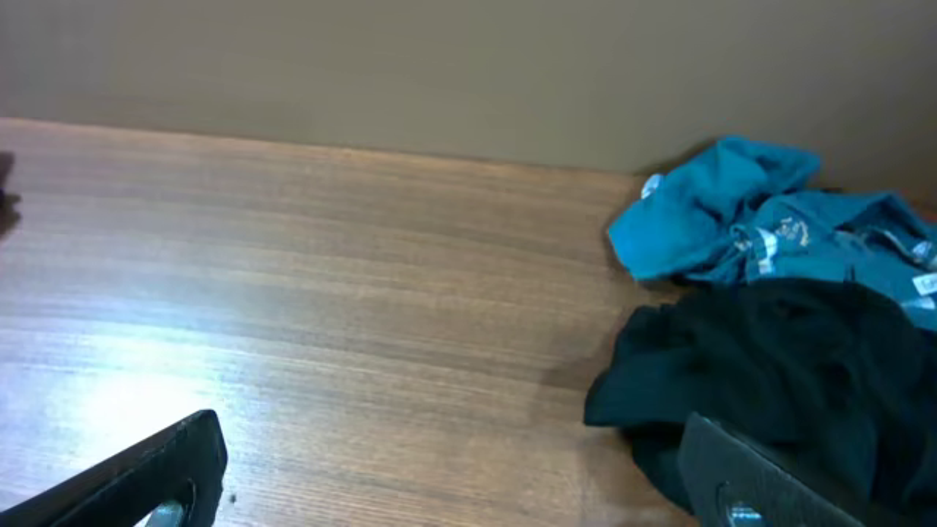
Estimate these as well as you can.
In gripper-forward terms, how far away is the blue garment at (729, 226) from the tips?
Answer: ~342 mm
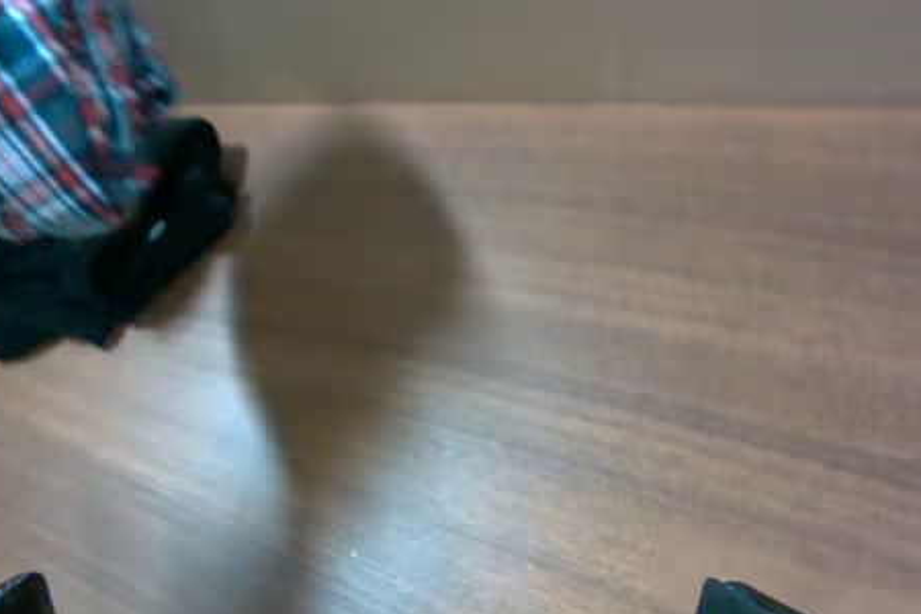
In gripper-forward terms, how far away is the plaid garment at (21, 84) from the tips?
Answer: ~277 mm
